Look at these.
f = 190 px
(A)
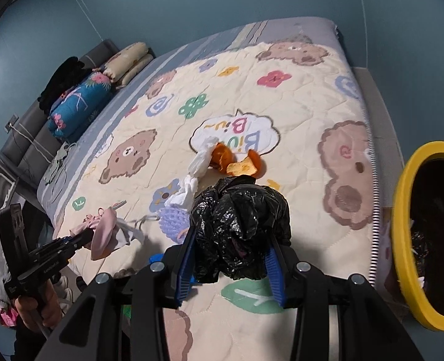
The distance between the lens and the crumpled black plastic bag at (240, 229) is 3.9 inches.
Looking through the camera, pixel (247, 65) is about 19.6 inches away.
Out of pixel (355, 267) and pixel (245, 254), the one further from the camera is pixel (355, 267).
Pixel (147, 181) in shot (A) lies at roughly 16.0 inches from the camera.
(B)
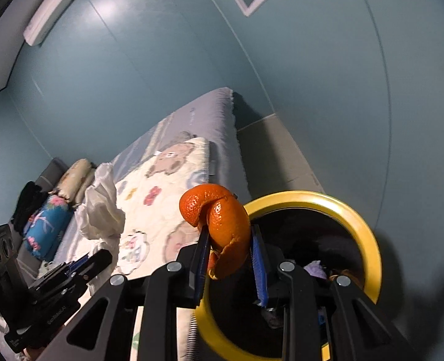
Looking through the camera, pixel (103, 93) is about 56.6 inches away.
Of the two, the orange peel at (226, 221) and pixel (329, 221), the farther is pixel (329, 221).
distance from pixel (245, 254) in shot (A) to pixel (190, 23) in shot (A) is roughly 77.1 inches
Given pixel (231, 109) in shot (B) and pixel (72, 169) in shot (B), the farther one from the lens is pixel (72, 169) in shot (B).
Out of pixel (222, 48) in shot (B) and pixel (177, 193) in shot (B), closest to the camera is pixel (177, 193) in shot (B).
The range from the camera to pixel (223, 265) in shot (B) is 4.3 inches.
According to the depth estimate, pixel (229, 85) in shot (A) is 18.8 inches from the camera.
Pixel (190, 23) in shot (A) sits 51.3 inches from the camera.
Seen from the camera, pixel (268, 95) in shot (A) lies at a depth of 15.1 inches.
